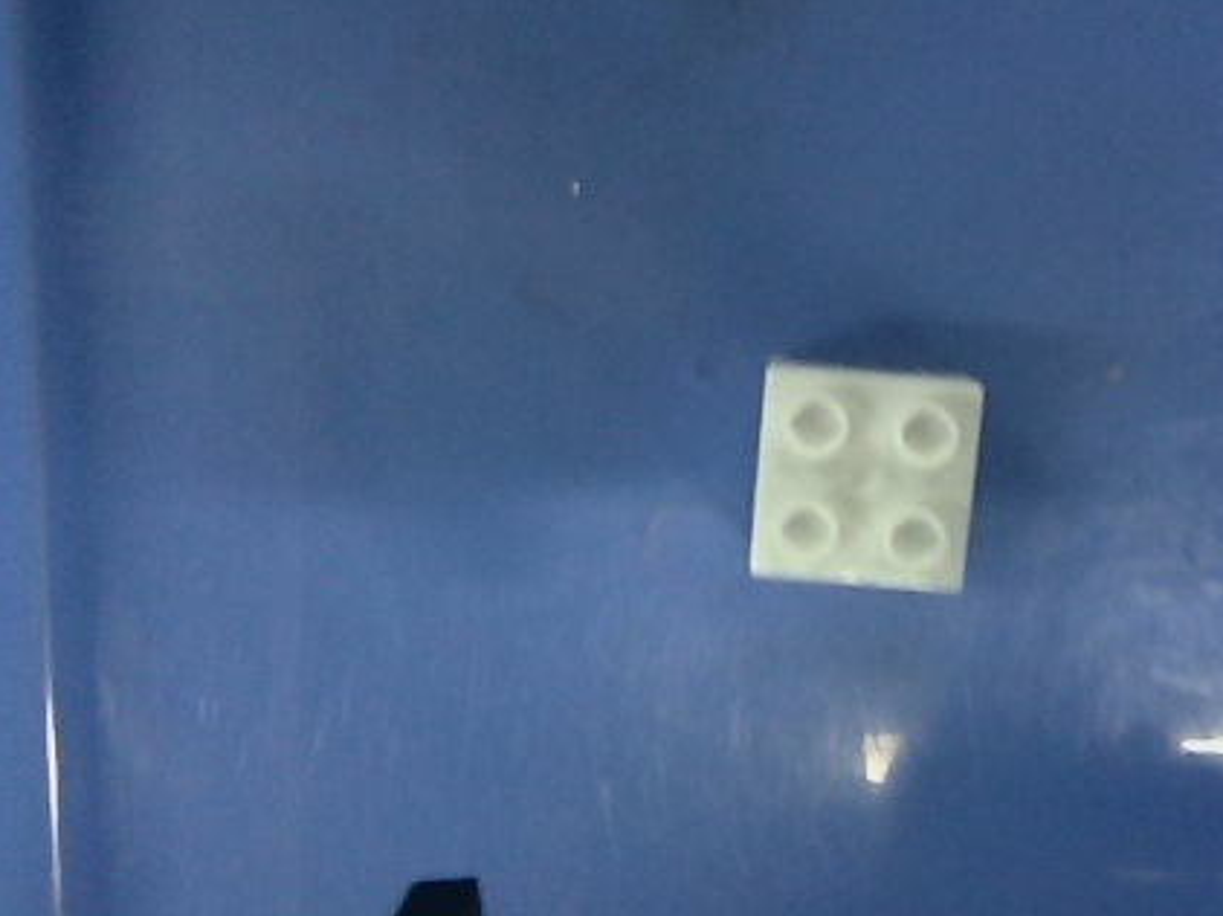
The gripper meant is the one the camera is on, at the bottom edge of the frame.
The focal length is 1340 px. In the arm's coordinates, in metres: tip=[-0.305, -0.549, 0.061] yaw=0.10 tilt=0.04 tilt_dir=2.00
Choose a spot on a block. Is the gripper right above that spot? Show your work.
Block: pixel (862, 450)
Going straight down, the gripper lands at: (872, 724)
Offset right in the picture ≈ -0.001 m
Offset up in the picture ≈ 0.049 m
Picture right, in the arm's axes = (cos(yaw), sin(yaw)) = (cos(0.10), sin(0.10)) = (0.995, 0.100)
Picture up, in the arm's axes = (-sin(yaw), cos(yaw)) = (-0.100, 0.995)
Move = offset right × picture right + offset up × picture up = -0.001 × (0.995, 0.100) + 0.049 × (-0.100, 0.995) = (-0.006, 0.049) m
New position = tip + move = (-0.305, -0.549) + (-0.006, 0.049) = (-0.311, -0.500) m
Length of the move = √((-0.006)² + 0.049²) = 0.049 m
Lined up (within 0.02 m)? 0.049 ≥ 0.02, so no
